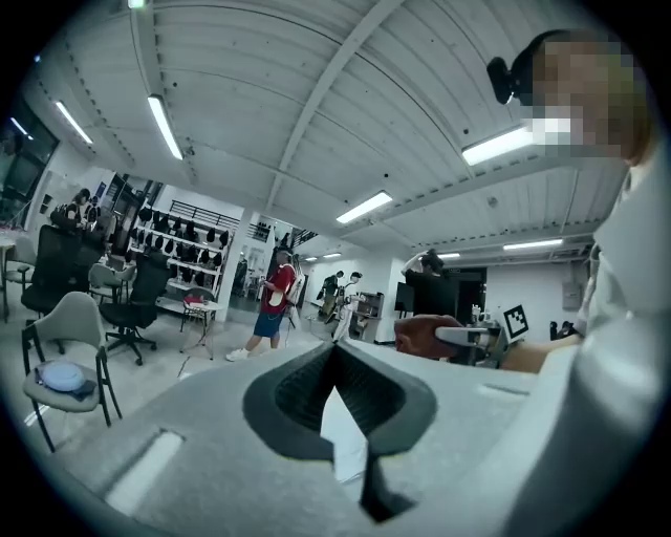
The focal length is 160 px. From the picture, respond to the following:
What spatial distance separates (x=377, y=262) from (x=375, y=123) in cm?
346.4

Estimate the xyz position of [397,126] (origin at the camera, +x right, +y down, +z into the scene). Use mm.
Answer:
(669, -1467, 1282)

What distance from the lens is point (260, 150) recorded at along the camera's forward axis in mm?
1925

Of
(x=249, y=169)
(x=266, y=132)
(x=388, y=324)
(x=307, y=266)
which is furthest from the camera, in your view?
(x=307, y=266)

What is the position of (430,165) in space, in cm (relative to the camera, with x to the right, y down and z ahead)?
(123.2, -128.7, 164.9)

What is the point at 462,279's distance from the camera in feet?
13.851

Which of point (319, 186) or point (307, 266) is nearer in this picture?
point (319, 186)

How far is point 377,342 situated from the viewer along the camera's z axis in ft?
12.560

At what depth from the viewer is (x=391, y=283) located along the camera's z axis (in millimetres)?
4062

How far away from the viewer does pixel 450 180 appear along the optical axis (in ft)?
5.824

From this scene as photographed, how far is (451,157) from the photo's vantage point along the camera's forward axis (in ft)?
4.676

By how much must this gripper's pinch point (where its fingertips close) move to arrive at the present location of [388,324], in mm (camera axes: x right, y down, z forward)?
(1439, 1543, 3858)

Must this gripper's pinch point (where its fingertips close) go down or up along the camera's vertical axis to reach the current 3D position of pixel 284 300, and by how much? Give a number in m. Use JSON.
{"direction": "down", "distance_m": 0.420}

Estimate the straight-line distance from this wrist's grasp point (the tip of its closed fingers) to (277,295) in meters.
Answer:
2.031

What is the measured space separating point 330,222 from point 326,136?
2.493m

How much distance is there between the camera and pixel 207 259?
2464mm

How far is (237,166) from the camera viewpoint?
2.295 m

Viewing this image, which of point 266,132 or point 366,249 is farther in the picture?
point 366,249

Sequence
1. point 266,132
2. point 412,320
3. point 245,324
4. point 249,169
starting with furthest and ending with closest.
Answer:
point 245,324
point 249,169
point 266,132
point 412,320

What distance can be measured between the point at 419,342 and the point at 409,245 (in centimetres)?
455.6

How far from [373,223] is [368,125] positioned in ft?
6.177

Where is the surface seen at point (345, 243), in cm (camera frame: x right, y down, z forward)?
(33.8, -65.7, 480.5)

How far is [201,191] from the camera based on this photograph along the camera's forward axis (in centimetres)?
280.3

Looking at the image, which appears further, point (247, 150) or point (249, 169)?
point (249, 169)

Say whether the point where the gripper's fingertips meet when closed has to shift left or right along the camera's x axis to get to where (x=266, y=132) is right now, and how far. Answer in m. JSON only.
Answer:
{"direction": "left", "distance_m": 0.883}

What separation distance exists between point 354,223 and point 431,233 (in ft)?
6.171

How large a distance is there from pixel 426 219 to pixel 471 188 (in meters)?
1.332
